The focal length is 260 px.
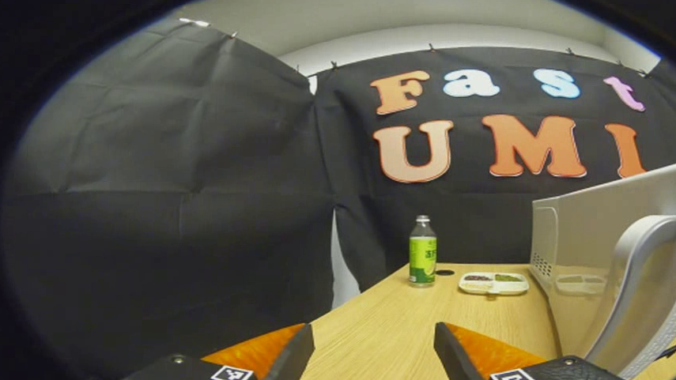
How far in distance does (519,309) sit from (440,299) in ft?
0.60

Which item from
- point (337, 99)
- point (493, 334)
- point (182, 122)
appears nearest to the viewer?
point (493, 334)

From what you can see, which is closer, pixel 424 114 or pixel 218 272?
pixel 218 272

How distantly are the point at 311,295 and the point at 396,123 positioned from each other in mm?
967

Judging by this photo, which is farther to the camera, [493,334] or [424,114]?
[424,114]

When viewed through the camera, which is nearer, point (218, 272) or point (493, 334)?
point (493, 334)

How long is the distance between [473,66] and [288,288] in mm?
1356

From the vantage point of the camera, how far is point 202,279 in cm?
62.8

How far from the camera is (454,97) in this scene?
93.2 centimetres

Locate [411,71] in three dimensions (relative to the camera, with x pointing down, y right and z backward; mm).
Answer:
(-673, 327, -1077)

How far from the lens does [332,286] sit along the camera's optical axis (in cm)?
124.0

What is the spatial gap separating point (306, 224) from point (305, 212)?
0.06 metres

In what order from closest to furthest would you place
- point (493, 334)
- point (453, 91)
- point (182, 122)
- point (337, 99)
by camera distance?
point (493, 334) < point (182, 122) < point (453, 91) < point (337, 99)

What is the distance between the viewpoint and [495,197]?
2.574 feet

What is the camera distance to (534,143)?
70.1cm

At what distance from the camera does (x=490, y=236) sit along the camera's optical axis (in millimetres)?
778

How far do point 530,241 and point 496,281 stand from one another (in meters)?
0.34

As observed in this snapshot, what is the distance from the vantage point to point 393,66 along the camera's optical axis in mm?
1141

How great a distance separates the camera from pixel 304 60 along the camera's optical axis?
1.54 m

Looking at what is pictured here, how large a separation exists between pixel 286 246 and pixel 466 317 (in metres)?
0.75

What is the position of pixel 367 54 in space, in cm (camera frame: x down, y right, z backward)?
(-94.9, 14.1, -133.8)

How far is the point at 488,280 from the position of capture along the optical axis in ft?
1.69

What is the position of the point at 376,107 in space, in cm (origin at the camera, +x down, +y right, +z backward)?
(-46.0, 17.2, -115.3)
